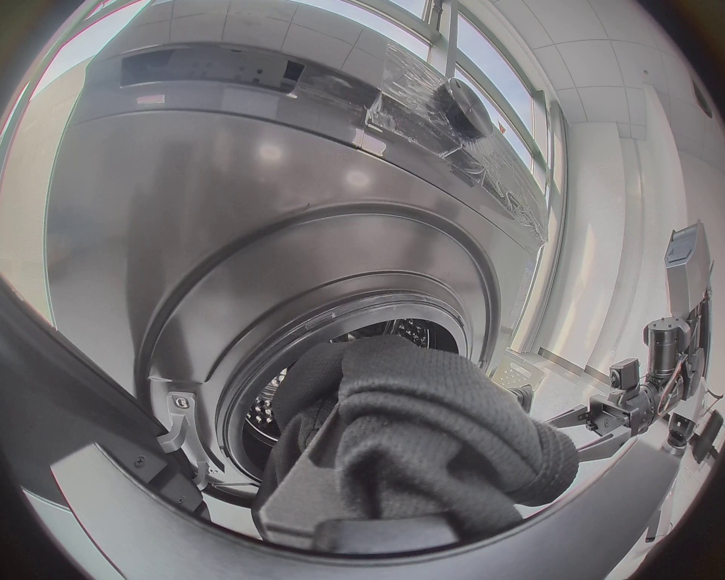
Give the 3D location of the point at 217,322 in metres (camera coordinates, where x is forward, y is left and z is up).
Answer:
(0.104, 0.090, -0.020)

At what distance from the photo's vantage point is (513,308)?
10.90 inches

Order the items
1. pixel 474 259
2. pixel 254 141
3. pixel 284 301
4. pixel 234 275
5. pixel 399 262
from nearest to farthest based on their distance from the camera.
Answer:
pixel 254 141 < pixel 234 275 < pixel 284 301 < pixel 399 262 < pixel 474 259

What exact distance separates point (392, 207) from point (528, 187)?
0.809 ft

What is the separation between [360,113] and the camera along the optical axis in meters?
0.093

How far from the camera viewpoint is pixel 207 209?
0.264 ft

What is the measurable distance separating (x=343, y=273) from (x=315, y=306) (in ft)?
0.099

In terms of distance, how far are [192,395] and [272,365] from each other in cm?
7.2

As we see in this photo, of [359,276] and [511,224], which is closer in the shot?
[359,276]

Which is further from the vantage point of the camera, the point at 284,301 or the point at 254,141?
the point at 284,301

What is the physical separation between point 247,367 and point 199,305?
54mm

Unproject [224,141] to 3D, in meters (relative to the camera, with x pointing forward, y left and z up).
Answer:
(0.072, 0.070, 0.076)

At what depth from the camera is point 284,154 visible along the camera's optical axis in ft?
0.288

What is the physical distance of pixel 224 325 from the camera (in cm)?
10.7

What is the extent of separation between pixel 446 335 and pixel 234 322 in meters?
0.223

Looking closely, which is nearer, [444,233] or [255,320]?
[255,320]

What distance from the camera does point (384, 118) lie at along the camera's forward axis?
98 mm

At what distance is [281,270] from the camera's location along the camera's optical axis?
0.374 feet

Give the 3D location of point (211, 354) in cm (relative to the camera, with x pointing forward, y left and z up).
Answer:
(10.8, 10.0, -4.3)

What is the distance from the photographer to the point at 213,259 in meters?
0.091

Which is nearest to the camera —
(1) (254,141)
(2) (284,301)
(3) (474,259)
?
(1) (254,141)

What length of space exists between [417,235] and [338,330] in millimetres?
96

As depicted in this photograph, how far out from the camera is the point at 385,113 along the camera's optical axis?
0.096 meters
